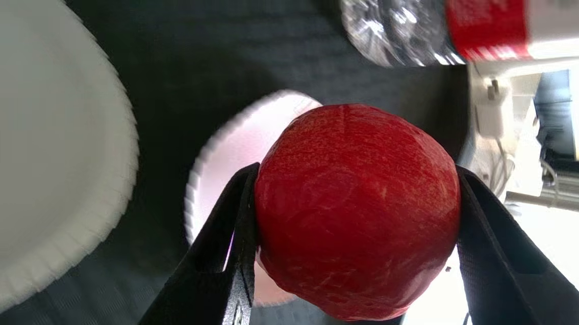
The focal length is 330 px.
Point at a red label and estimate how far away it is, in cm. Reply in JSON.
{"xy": [458, 25], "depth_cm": 14.9}
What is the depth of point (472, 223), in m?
0.095
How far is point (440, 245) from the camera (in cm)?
9.3
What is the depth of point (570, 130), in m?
1.043
